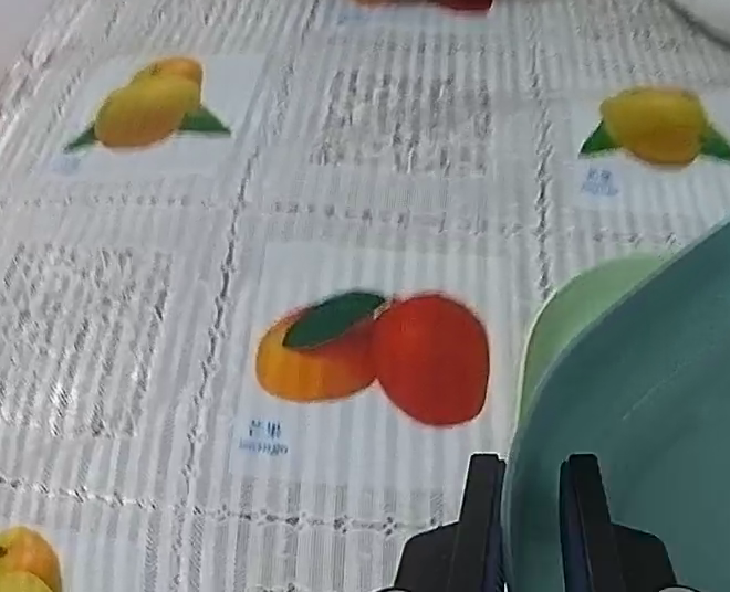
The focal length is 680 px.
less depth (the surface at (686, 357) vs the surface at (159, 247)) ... The surface at (686, 357)
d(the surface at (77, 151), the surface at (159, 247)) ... 8.3cm
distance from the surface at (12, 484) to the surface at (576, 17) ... 35.9cm
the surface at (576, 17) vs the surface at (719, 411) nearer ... The surface at (719, 411)
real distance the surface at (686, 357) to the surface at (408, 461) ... 10.9cm
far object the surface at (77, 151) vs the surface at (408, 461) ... The surface at (77, 151)
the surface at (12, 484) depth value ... 22.2cm
